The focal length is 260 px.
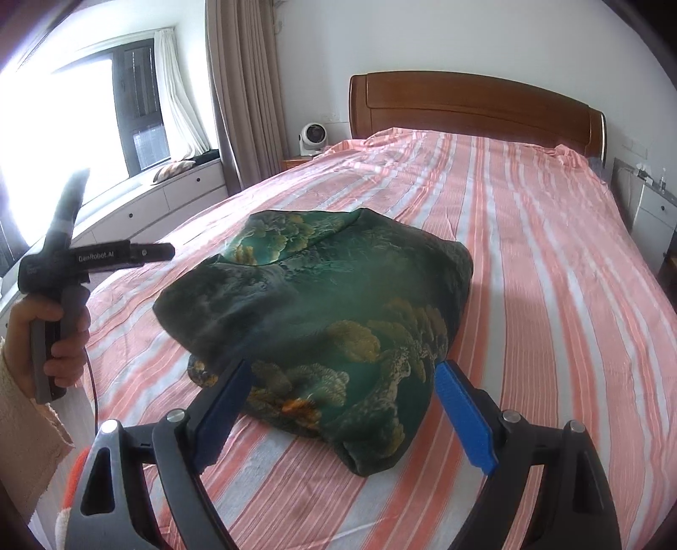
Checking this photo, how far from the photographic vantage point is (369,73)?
1.572 metres

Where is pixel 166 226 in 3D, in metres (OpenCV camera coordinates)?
(-1.411, -0.527, 1.821)

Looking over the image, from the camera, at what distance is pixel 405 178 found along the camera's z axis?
3.048ft

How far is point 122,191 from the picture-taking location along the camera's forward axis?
1.774m

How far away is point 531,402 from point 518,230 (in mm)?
523

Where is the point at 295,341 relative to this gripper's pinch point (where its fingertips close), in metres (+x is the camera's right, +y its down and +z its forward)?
(-0.029, -0.001, 0.051)

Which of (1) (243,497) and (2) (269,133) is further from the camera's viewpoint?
(2) (269,133)

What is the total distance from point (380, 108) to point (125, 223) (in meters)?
2.155

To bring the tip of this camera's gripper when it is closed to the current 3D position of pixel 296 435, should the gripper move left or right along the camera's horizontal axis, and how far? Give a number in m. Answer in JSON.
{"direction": "left", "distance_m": 0.035}

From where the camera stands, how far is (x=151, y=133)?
206.7cm

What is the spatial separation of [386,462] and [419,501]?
5.0 centimetres

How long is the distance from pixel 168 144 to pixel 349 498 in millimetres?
3271

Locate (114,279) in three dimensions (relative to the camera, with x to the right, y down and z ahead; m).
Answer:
(-0.546, -0.026, 0.478)

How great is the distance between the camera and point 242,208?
744 mm

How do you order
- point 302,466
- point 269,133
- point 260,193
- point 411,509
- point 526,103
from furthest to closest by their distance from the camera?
1. point 269,133
2. point 526,103
3. point 260,193
4. point 302,466
5. point 411,509

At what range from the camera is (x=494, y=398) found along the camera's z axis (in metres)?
0.204

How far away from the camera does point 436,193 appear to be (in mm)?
782

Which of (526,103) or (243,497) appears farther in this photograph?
(526,103)

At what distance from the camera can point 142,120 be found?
6.245 ft

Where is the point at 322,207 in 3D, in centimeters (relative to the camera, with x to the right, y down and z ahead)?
(-3.8, -22.1, 69.2)

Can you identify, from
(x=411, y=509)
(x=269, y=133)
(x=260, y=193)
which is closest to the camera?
(x=411, y=509)

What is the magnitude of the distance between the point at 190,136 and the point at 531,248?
9.750ft

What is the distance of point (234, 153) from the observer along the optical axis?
2103mm

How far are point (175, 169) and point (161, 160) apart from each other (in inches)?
39.54

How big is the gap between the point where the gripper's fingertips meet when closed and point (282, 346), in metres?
0.063

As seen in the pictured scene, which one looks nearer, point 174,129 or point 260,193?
point 260,193

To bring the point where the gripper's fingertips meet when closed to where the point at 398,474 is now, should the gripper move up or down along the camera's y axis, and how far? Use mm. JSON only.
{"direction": "down", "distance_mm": 106}
